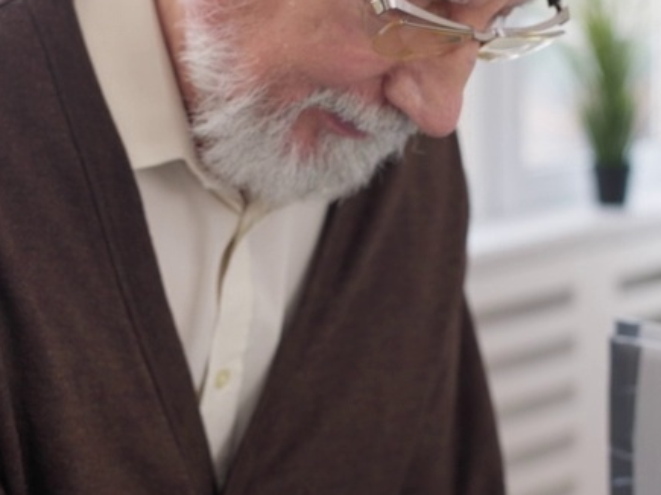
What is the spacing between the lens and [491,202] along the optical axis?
313 cm

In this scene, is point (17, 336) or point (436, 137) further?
point (436, 137)

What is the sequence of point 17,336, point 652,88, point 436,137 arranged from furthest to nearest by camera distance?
point 652,88 → point 436,137 → point 17,336

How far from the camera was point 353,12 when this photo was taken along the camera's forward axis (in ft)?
3.88

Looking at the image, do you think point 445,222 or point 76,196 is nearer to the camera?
point 76,196

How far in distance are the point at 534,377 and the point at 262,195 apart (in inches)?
67.2

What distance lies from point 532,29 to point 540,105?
2077mm

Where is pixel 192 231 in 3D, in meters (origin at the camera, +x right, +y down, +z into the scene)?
(-0.10, -0.01, 1.33)

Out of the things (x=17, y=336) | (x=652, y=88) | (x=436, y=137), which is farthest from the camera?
(x=652, y=88)

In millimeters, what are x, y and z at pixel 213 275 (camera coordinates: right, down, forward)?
(-87, 21, 1333)

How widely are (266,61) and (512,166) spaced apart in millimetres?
1972

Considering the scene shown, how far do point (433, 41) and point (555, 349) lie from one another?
188 cm

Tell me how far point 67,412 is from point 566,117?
7.48 feet

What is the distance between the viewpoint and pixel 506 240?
2.90 m

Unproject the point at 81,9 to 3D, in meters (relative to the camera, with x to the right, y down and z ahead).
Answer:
(-0.18, -0.17, 1.30)

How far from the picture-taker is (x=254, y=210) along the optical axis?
133 centimetres

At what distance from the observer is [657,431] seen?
1170mm

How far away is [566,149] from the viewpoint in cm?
338

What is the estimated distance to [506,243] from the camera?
288 centimetres

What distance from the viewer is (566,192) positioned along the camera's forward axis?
3.34 meters

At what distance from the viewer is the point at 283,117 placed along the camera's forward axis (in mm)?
1251

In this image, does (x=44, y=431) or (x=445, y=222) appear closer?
(x=44, y=431)

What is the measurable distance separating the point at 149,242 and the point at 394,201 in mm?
265
